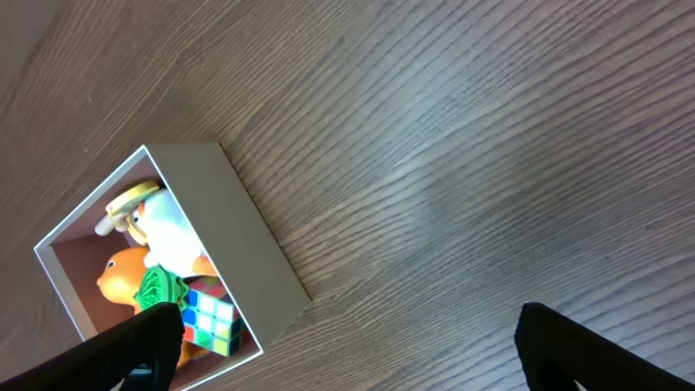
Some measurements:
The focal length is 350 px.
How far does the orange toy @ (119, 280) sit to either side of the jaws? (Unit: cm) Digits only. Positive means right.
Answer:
-22.8
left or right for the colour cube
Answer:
left
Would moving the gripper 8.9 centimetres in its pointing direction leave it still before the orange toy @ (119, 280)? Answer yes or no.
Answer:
Yes.
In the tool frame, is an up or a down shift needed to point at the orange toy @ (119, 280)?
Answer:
down
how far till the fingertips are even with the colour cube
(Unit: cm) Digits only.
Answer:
17.2
